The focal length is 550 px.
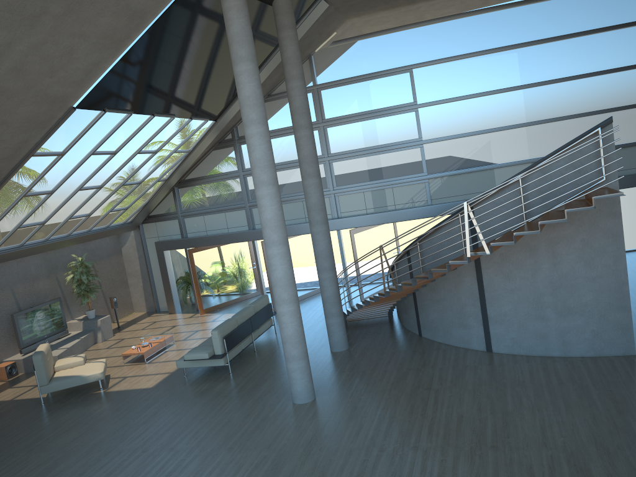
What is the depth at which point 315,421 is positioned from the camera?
801cm

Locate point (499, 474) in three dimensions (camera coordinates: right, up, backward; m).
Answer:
(1.97, -2.57, -5.98)

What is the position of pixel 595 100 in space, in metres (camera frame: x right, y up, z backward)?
(6.60, 3.29, -13.10)

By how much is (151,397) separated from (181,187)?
766 centimetres

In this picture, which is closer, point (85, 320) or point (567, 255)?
point (567, 255)

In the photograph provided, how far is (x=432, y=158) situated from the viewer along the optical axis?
13.8 metres

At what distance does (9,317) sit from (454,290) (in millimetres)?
10764

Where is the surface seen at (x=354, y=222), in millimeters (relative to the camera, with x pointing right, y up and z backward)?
(955, 409, -14235)

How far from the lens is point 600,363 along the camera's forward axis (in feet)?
27.4

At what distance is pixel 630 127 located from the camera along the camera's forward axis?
517 inches

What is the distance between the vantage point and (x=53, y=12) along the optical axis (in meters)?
6.85

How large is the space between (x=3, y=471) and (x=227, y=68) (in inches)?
323

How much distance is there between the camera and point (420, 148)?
13.8m

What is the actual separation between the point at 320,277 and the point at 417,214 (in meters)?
4.12

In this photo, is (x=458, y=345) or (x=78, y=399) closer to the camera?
(x=458, y=345)

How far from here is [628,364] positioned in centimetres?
815

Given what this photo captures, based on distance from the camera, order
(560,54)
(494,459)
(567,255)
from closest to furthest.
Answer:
(494,459), (567,255), (560,54)

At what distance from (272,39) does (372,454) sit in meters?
8.58

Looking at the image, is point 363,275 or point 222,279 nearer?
point 363,275

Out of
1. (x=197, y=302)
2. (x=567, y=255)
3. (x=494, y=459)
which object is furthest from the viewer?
(x=197, y=302)

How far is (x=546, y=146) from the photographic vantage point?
43.9ft

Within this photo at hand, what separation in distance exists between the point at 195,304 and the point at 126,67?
363 inches

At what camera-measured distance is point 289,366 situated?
8.68m
